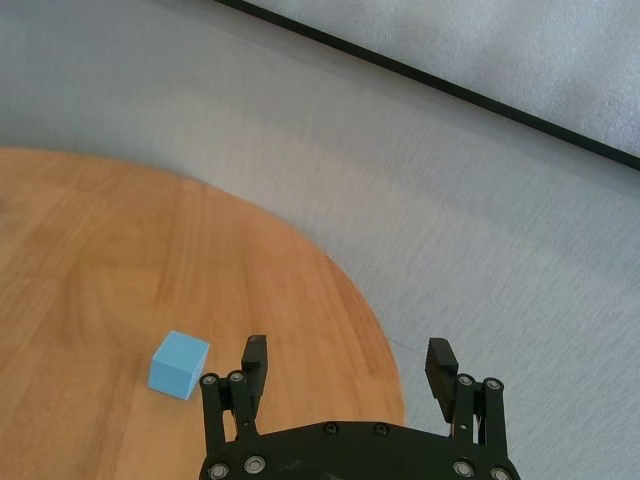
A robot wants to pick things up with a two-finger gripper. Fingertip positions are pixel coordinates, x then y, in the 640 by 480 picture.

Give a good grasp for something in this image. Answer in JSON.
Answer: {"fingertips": [[142, 360], [213, 385]]}

